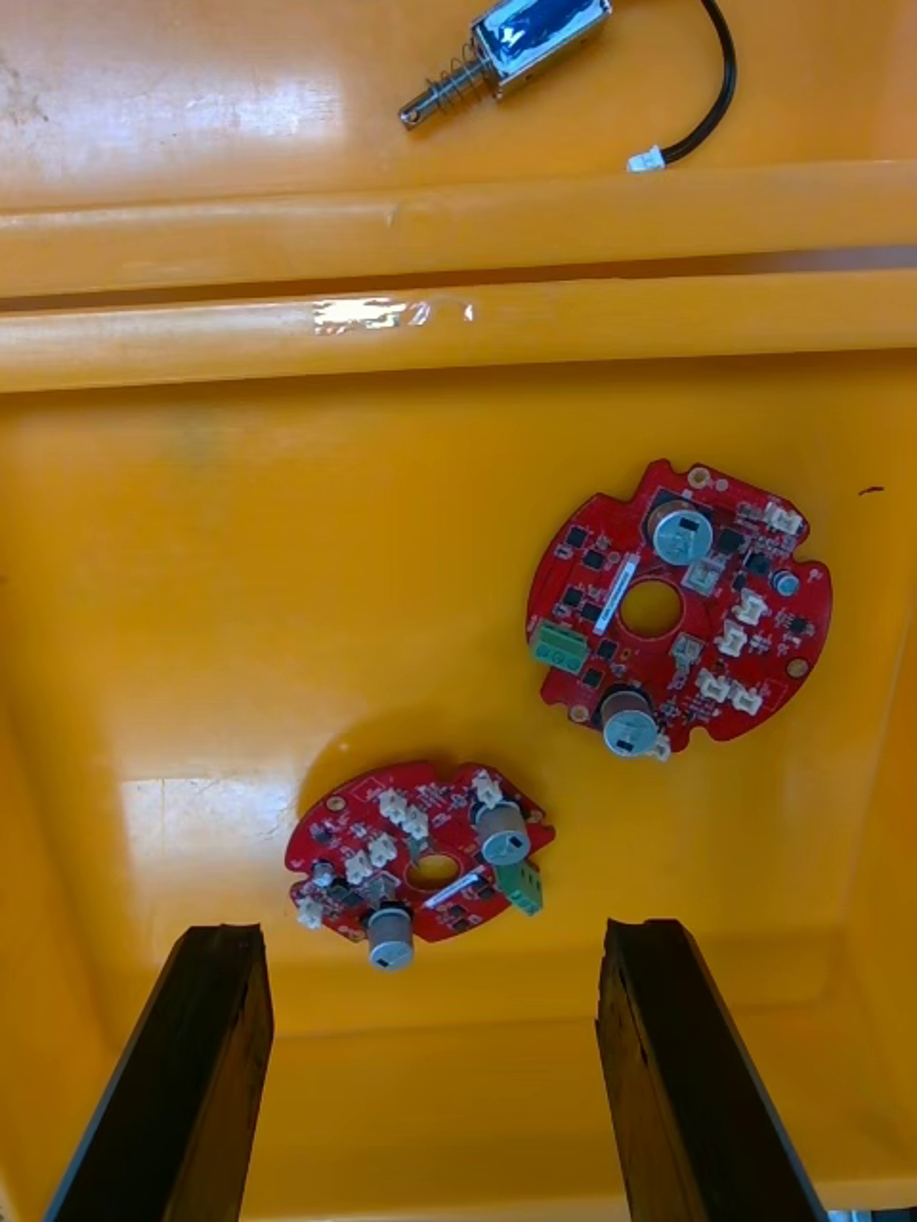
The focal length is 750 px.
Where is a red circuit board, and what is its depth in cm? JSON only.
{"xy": [583, 562], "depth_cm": 23.0}
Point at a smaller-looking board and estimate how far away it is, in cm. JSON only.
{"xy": [467, 850], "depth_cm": 26.2}
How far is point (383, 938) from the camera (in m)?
0.268
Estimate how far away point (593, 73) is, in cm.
18.6
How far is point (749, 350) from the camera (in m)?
0.150
